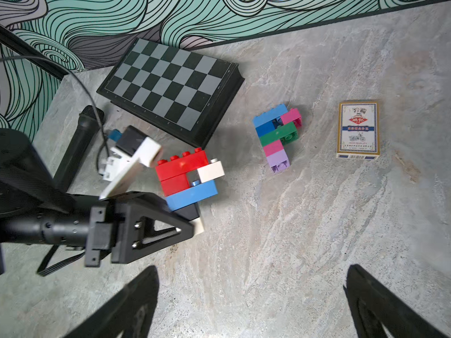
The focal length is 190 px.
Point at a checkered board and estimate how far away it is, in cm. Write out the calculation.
Pixel: (167, 87)
Edge pixels: (150, 122), (188, 51)
Span in pixels = √((188 − 150)² + (122 − 51)²) = 81 px
True span ≈ 17.9 cm
Distance from the camera = focal length × true span / span in pixels = 190 × 17.9 / 81 = 42.0 cm
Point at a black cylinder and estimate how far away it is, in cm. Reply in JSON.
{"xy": [76, 146], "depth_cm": 46.9}
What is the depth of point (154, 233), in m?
0.240
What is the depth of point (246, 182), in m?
0.344
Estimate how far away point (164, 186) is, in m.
0.240
